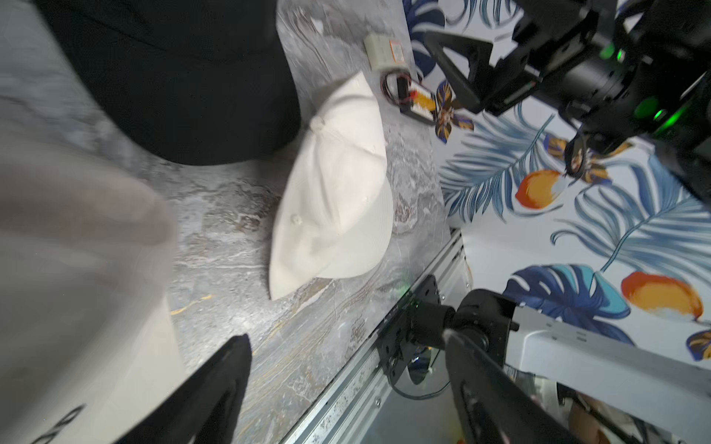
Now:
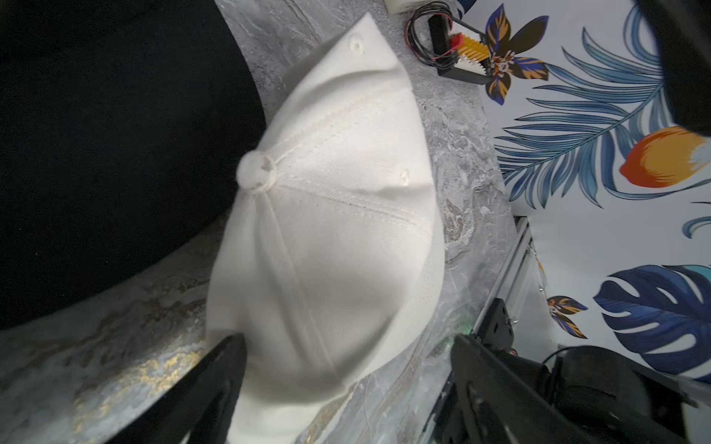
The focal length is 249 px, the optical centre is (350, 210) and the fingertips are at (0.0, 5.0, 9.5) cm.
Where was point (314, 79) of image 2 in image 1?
[337, 94]
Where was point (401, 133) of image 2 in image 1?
[369, 124]
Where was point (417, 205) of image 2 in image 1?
[378, 160]
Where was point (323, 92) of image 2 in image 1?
[342, 100]
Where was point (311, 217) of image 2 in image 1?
[336, 148]
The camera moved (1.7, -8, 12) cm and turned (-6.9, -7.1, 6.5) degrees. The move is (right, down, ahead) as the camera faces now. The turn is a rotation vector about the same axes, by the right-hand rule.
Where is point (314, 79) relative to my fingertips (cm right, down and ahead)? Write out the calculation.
In image 1: (337, 94)
Lens distortion: small, but non-square pixels can throw off triangulation
Estimated depth ≈ 10.1 cm
Right of the camera ≈ -1.4 cm
Down from the camera ≈ -5.0 cm
From the fingertips = (right, down, depth) − fingertips = (-1.4, -5.0, 10.1) − (0.0, 5.0, 9.5) = (-1.4, -10.0, 0.6) cm
Between the fingers? no
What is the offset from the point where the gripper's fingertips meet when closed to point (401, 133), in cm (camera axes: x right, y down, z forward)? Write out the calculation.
In image 1: (369, 124)
Lens distortion: small, but non-square pixels can throw off triangulation
Estimated depth ≈ 11.6 cm
Right of the camera ≈ 2.4 cm
Down from the camera ≈ -3.4 cm
From the fingertips = (right, down, depth) − fingertips = (2.4, -3.4, 11.6) − (0.0, 5.0, 9.5) = (2.4, -8.4, 2.1) cm
Between the fingers? no
